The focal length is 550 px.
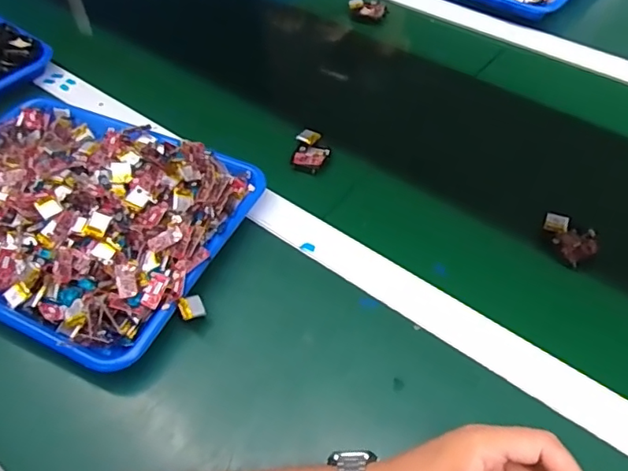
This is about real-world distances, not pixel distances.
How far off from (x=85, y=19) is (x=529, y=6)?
1141mm

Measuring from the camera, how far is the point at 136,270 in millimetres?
475

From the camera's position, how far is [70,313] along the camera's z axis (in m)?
0.453

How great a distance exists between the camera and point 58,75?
717 millimetres

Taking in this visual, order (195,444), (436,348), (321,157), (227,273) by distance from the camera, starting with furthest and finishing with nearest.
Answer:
(321,157) > (227,273) > (436,348) > (195,444)

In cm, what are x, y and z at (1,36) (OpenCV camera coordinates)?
(-39.2, -24.8, 69.9)

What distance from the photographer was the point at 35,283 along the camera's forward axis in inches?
18.84

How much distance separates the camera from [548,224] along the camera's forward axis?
52.1 cm

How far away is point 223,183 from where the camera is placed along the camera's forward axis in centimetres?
51.4

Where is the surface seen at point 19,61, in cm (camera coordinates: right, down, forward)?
(-36.1, -21.2, 68.3)

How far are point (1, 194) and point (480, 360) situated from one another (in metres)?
0.457

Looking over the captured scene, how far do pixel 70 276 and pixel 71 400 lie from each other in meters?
0.105

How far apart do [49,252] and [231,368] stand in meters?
0.190

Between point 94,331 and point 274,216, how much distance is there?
0.640ft

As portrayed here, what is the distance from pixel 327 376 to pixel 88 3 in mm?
1361

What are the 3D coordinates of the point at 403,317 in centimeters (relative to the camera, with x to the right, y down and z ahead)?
(7.6, 7.0, 47.2)

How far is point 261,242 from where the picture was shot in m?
0.520

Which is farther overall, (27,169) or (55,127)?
(55,127)

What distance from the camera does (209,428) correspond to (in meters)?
0.415

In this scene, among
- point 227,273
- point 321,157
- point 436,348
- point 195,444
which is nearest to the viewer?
point 195,444

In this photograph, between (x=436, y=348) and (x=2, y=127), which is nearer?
(x=436, y=348)

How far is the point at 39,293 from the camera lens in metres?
0.476

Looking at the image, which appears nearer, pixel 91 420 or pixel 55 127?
pixel 91 420
